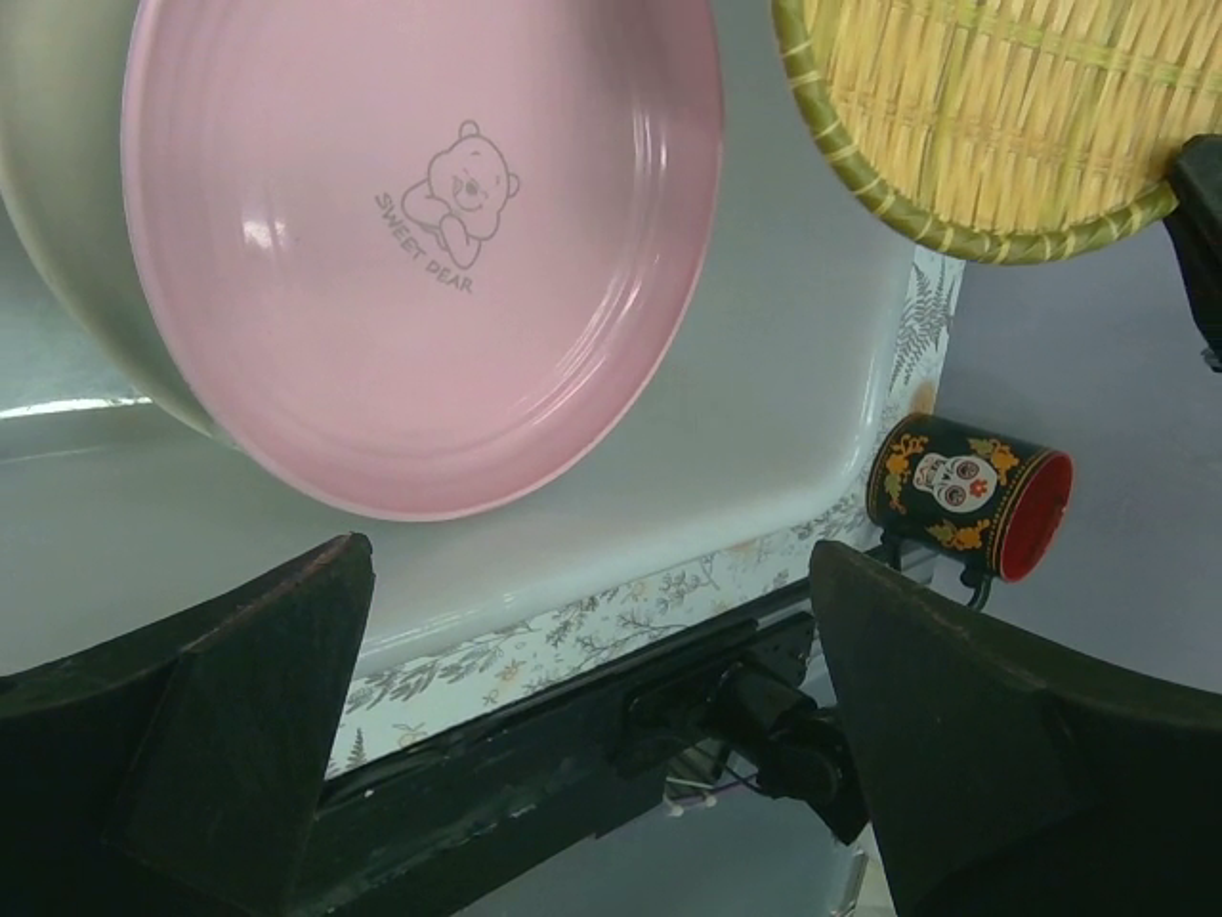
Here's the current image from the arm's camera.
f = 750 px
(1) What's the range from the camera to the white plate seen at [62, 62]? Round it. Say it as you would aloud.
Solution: sixteen centimetres
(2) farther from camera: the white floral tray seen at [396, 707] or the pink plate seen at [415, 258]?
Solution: the white floral tray
